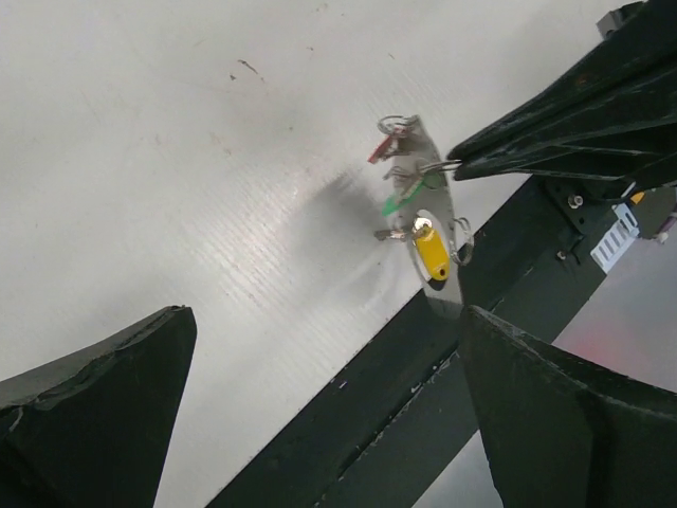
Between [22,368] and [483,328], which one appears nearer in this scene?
[483,328]

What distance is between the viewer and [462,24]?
0.433m

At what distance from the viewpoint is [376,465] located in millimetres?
375

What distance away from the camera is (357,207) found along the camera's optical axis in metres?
0.387

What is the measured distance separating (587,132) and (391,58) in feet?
0.924

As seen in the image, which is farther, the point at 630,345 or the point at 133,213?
the point at 630,345

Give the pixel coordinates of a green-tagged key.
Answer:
(400, 197)

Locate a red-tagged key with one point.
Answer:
(385, 148)

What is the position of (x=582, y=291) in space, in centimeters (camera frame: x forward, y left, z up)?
(44.8, -23.6, -3.7)

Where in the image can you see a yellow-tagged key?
[432, 252]

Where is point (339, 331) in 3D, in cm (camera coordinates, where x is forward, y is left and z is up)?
(37.6, 0.0, -6.4)

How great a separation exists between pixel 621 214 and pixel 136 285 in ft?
1.518

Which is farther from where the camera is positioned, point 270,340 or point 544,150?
point 270,340

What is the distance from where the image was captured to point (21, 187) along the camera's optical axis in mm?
317

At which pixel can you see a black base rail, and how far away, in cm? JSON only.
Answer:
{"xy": [382, 402], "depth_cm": 38.2}

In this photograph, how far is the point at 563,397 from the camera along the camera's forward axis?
0.083m

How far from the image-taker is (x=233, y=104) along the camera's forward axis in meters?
0.366

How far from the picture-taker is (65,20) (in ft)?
1.099

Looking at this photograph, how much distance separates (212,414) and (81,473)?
0.276 metres

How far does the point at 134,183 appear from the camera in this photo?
339 mm

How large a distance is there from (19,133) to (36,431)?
32.9 centimetres
